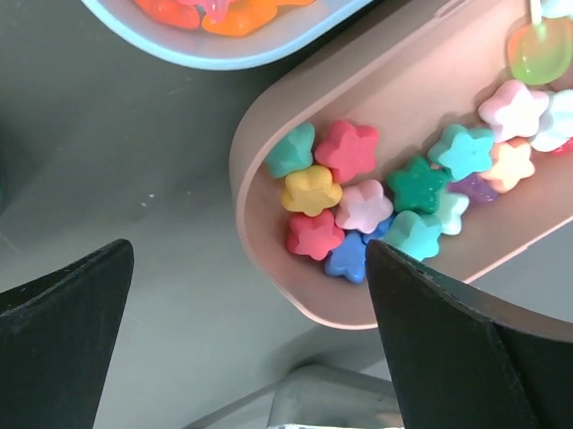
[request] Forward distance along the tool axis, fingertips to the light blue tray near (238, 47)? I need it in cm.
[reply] 1.7 centimetres.
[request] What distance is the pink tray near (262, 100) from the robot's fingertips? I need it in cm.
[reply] 5.5 centimetres.
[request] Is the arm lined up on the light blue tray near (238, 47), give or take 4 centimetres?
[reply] No.
